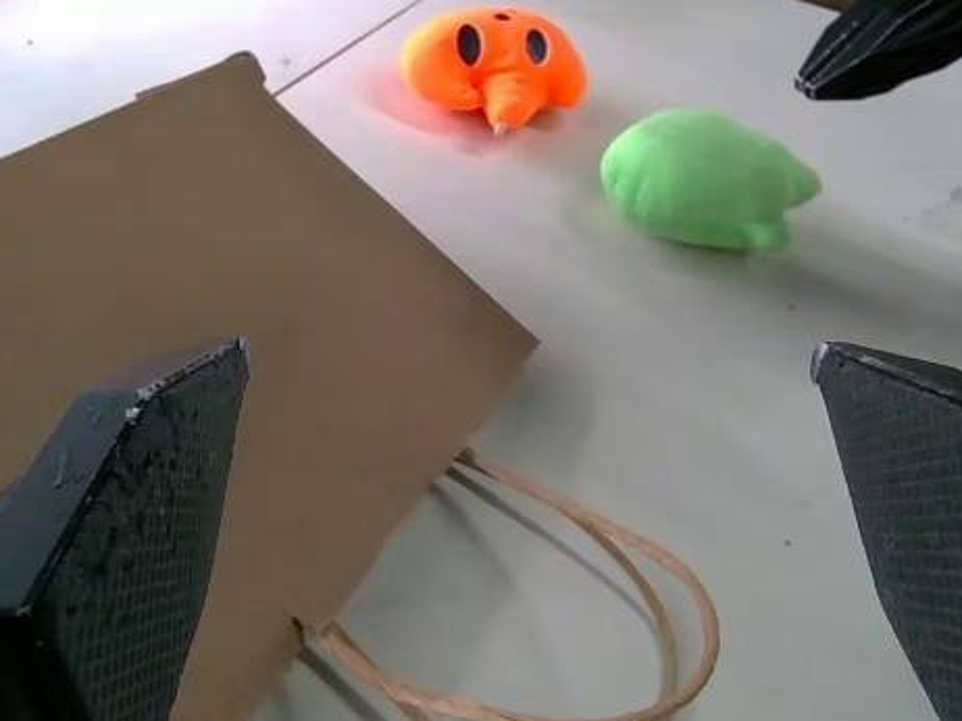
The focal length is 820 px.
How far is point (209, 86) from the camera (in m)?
0.28
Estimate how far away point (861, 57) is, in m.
0.25
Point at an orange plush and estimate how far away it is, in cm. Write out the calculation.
Position in the image: (492, 65)
Opposite edges: (402, 68), (586, 68)
Span in the image = 586 - 402 = 184 px
Actual span: about 10.0 cm
Depth = focal length * actual span / span in the image = 820 * 10.0 / 184 = 44.6 cm
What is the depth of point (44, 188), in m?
0.23
